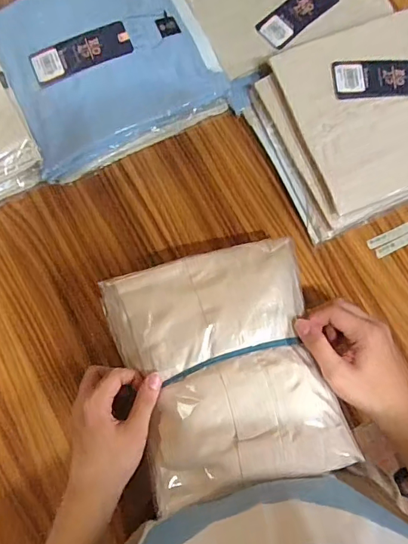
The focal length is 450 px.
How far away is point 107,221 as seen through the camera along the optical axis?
0.580 m

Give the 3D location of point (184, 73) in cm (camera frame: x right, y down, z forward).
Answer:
(-2.4, -23.9, 55.7)

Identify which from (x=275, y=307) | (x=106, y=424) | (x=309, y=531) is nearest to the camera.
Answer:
(x=309, y=531)

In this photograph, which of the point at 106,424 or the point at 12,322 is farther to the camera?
the point at 12,322

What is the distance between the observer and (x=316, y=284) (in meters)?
0.570

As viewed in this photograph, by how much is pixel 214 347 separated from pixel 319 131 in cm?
27.1

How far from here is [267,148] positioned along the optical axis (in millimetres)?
596

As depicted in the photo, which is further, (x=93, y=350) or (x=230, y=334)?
(x=93, y=350)

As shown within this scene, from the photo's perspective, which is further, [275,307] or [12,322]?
[12,322]

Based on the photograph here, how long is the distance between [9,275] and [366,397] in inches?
17.12

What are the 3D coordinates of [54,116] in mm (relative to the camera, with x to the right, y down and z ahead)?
(-176, -181, 531)

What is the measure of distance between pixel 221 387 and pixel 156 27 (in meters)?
0.430

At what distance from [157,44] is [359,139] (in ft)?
0.864

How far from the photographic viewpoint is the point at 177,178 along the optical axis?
0.599 meters

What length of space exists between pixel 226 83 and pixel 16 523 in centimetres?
57.3

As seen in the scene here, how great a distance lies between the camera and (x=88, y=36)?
0.539m

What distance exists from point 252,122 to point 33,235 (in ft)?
1.052

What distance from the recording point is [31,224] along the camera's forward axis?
1.868 feet

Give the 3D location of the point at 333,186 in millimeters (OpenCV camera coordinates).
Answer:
(144, -94, 515)

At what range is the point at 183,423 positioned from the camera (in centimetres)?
43.6

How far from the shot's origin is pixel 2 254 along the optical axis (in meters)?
0.558

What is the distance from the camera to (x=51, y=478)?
490 mm

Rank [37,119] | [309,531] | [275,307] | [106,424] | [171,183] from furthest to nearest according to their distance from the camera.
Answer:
[171,183]
[37,119]
[275,307]
[106,424]
[309,531]
